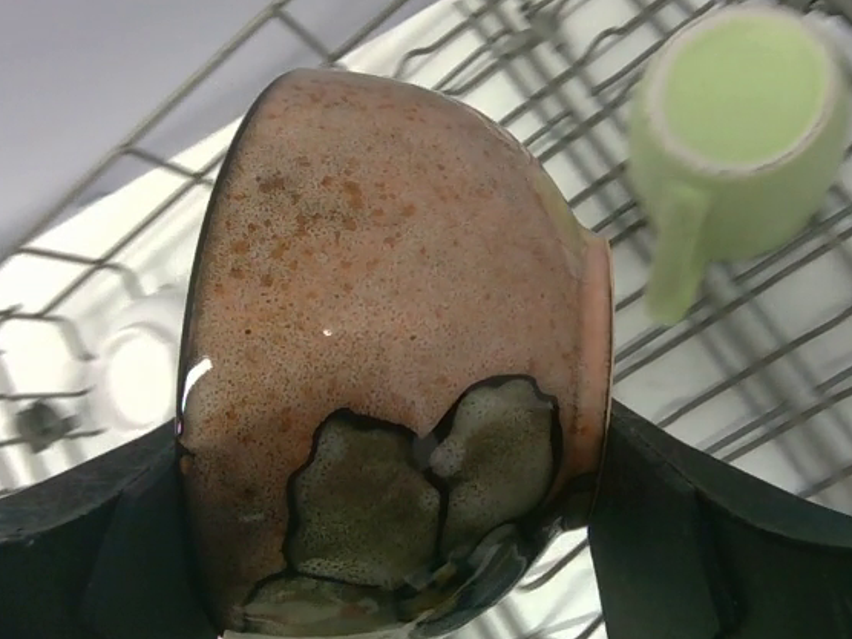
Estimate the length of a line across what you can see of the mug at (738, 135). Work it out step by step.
True size ≈ 9.1 cm
Endpoints: (722, 8), (755, 256)
Size in the image = √((755 - 722)² + (256 - 8)²) = 250 px
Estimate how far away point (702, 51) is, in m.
0.22
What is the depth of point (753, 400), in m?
0.30
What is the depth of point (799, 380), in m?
0.30
